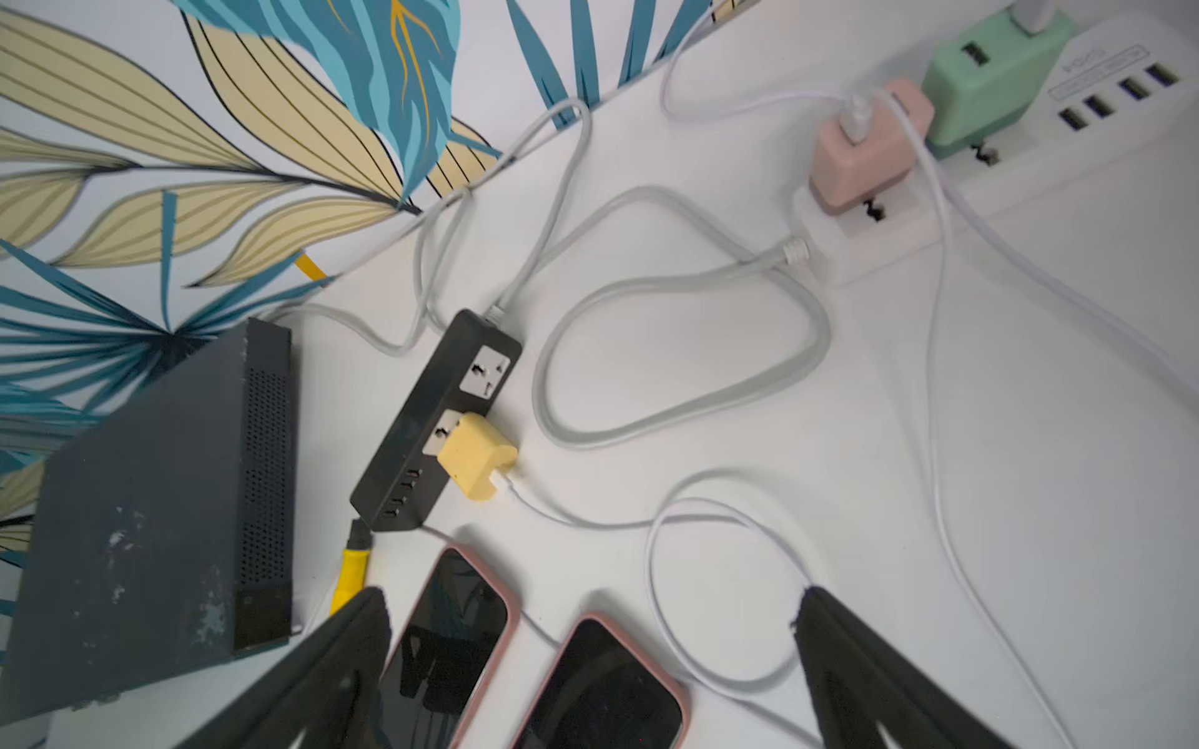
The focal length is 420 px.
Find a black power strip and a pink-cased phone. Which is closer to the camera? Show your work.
Black power strip: at (476, 354), depth ≈ 30.2 cm
Pink-cased phone: at (609, 625), depth ≈ 23.9 cm
Comparison: 23.9 < 30.2
Closer to the camera: pink-cased phone
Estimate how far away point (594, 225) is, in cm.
34.1
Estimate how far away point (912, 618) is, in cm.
19.4
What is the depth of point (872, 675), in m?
0.071
